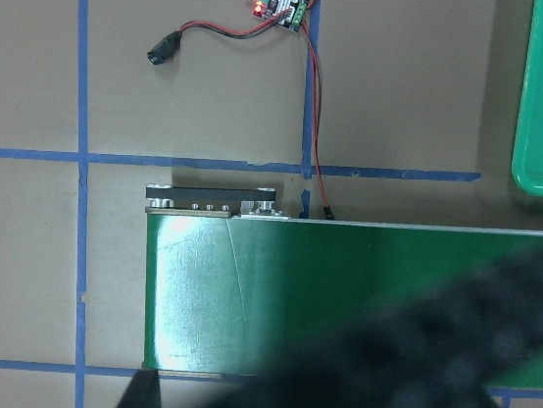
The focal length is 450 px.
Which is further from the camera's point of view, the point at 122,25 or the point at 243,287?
the point at 122,25

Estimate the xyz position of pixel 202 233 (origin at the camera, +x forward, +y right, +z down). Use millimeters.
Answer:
(417, -64, 28)

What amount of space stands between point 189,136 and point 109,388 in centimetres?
29.8

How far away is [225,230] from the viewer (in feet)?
1.367

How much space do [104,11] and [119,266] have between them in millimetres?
268

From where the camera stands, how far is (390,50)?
1.564 ft

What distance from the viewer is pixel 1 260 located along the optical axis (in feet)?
1.613

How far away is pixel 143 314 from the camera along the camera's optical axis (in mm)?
499

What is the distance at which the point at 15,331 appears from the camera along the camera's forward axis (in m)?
0.499

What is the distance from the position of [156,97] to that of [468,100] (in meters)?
0.327

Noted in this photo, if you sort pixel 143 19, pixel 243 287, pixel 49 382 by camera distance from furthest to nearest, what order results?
1. pixel 49 382
2. pixel 143 19
3. pixel 243 287

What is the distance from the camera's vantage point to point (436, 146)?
1.595 feet

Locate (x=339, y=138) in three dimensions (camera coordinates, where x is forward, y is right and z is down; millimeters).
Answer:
(484, 72, -69)

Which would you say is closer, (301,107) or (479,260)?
(479,260)

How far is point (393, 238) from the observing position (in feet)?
1.372

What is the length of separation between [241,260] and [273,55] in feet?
0.708

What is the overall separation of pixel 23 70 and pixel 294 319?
0.380 m

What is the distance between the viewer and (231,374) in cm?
42.9

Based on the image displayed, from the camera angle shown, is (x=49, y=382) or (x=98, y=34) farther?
(x=49, y=382)

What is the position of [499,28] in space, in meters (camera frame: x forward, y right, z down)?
(0.476, 0.234, -0.180)

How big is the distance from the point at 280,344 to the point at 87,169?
0.895ft

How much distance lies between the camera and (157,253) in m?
0.418

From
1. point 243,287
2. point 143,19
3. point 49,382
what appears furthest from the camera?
point 49,382
